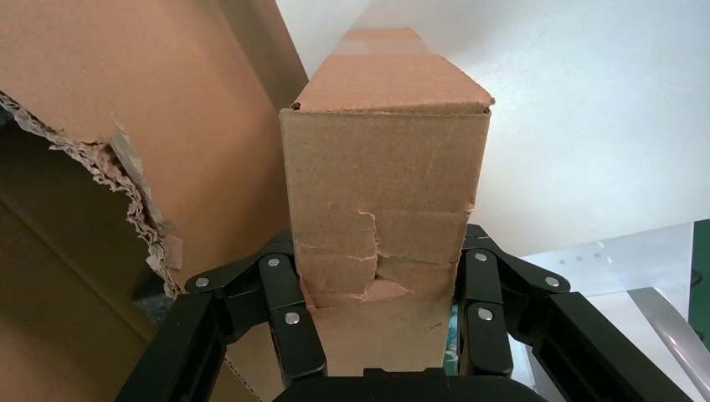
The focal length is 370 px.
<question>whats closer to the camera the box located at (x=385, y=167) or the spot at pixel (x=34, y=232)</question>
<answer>the box located at (x=385, y=167)</answer>
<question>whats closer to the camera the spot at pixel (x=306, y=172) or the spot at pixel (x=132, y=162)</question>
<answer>the spot at pixel (x=306, y=172)</answer>
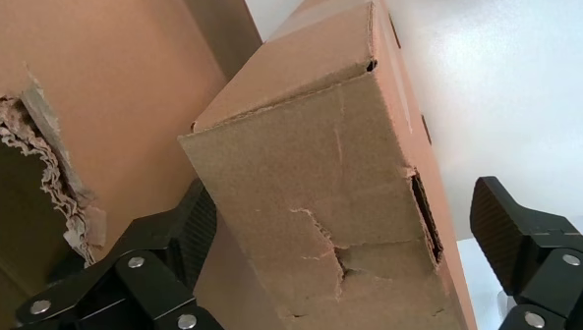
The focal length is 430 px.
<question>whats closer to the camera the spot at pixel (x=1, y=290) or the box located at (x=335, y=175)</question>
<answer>the box located at (x=335, y=175)</answer>
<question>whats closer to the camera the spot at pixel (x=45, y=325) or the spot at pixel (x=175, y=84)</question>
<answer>the spot at pixel (x=45, y=325)</answer>
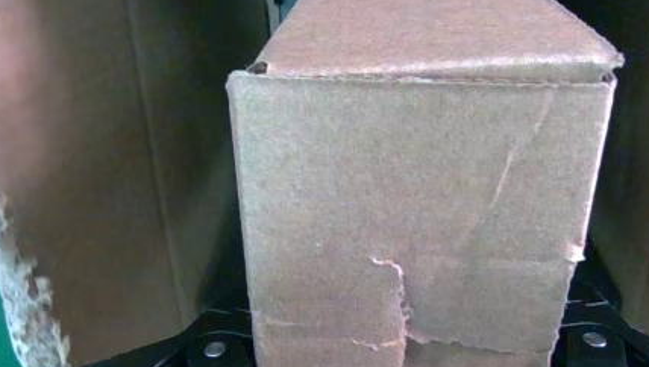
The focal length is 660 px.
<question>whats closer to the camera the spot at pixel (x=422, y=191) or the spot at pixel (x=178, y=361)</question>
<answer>the spot at pixel (x=422, y=191)</answer>
